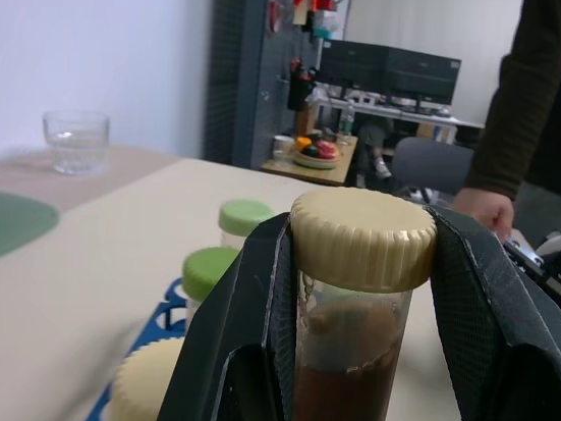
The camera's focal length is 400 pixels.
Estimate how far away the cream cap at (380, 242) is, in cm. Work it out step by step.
True span ≈ 2.9 cm
Opposite edges: (292, 230), (433, 250)
Span in pixels = √((433 - 292)² + (250 - 230)²) = 142 px
Distance = focal length × true span / span in pixels = 400 × 2.9 / 142 = 8.2 cm
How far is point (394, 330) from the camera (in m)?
0.087
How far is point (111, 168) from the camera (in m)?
0.639
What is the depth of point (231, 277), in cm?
7.0
